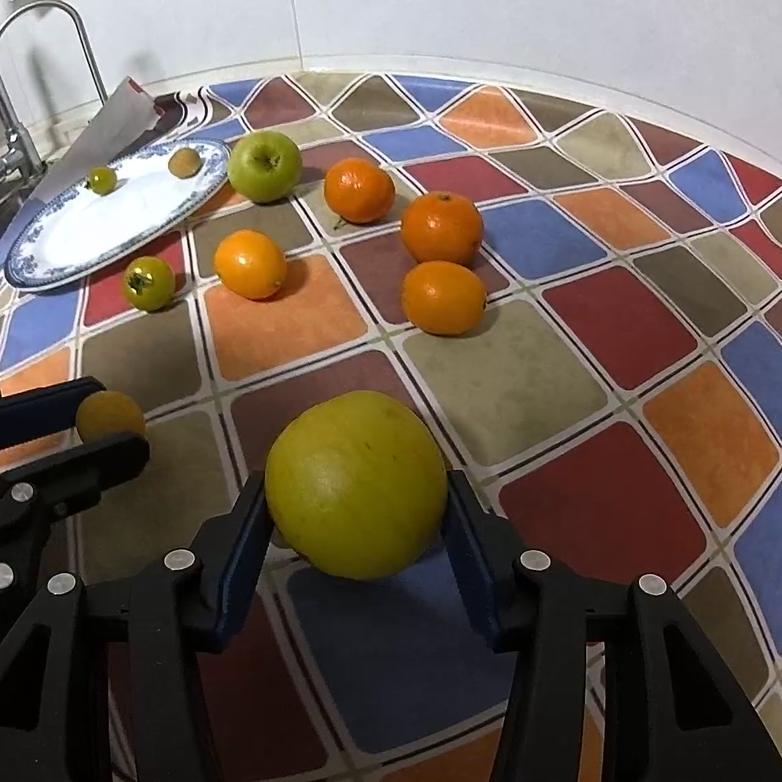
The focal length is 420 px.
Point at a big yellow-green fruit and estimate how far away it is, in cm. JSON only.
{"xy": [356, 471], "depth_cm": 9.3}
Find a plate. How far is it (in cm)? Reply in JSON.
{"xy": [80, 232], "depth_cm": 28.0}
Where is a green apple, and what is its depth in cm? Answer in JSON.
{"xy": [265, 159], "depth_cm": 23.5}
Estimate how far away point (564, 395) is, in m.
0.156
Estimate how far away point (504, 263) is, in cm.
20.8
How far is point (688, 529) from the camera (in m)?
0.114
